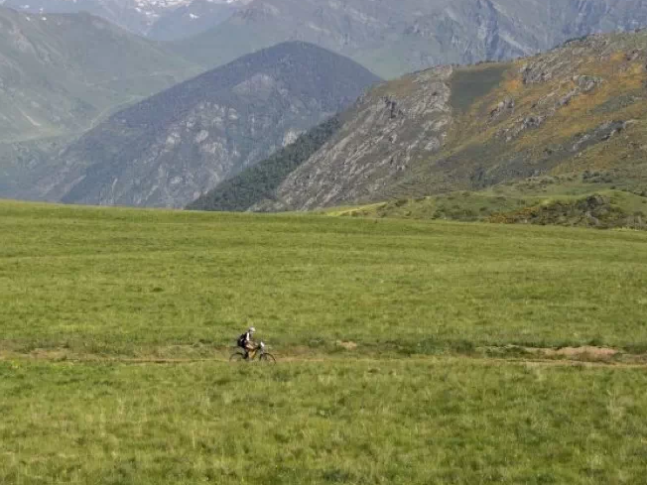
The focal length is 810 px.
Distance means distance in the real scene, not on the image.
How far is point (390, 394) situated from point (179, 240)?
41803 mm

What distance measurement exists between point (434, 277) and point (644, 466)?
31577mm

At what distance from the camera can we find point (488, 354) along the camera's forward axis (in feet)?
115

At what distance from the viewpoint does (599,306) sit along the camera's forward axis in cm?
4339

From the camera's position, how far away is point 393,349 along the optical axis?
35.8 m

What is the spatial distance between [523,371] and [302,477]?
13219 millimetres

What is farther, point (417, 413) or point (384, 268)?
point (384, 268)

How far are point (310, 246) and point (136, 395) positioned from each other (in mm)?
37314

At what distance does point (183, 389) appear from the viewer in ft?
94.7

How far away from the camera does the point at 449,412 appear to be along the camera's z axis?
25614 mm

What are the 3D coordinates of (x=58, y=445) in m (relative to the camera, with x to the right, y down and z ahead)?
(-7.48, 5.73, 22.45)

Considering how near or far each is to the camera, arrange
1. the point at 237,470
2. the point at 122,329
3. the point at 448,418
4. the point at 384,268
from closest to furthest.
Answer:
the point at 237,470, the point at 448,418, the point at 122,329, the point at 384,268

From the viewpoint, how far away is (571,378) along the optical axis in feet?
95.6

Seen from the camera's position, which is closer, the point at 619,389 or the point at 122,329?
the point at 619,389

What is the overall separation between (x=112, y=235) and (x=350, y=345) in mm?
36971

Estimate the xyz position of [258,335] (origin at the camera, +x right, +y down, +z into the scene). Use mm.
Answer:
(-3034, 4333, 37487)

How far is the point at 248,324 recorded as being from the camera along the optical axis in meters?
40.0

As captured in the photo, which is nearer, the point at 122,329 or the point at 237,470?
the point at 237,470

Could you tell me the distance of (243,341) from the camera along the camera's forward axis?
33434 mm

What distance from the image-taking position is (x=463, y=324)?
39.1 m

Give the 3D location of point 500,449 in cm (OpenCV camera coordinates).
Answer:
(467, 550, 2181)

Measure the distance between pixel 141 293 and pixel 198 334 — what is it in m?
10.3

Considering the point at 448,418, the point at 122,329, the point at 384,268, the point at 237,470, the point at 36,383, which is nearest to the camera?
the point at 237,470
